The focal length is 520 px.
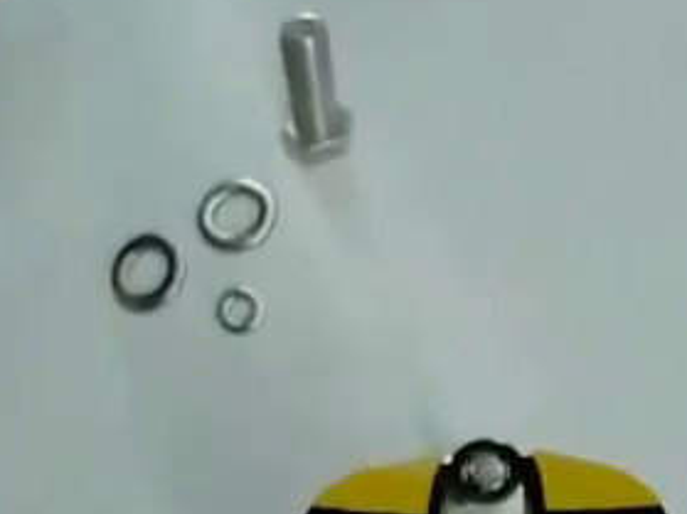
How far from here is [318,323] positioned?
20.5cm

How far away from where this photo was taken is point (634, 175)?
224 mm

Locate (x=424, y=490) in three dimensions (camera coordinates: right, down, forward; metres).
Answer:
(0.013, 0.043, 0.089)

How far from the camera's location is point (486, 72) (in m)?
0.261

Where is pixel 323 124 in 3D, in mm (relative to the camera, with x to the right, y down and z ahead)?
(-10, -58, 226)

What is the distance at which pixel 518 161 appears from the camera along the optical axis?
23.2 centimetres

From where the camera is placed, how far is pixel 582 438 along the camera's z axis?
173 mm

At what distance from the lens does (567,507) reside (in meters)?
0.075

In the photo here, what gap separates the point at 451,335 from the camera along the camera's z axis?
0.649ft

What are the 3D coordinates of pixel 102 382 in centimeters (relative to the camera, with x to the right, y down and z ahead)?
(-10.4, 5.2, 20.1)

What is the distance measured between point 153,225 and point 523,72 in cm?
20.5

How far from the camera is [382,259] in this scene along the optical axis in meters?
0.215

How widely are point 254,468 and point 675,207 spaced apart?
0.220 metres

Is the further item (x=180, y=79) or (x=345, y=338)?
(x=180, y=79)

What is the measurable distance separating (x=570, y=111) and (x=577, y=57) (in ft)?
0.152

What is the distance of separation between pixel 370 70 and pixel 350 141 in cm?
5.0

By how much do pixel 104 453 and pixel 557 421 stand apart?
18.0cm

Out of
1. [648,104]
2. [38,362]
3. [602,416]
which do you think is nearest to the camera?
[602,416]

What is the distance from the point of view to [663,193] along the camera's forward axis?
0.218 metres

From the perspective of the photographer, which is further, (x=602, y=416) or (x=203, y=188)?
(x=203, y=188)

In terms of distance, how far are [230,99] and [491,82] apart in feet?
0.455

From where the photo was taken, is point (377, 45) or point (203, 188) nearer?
point (203, 188)

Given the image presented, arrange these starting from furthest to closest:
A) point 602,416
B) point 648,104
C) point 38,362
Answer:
point 648,104, point 38,362, point 602,416
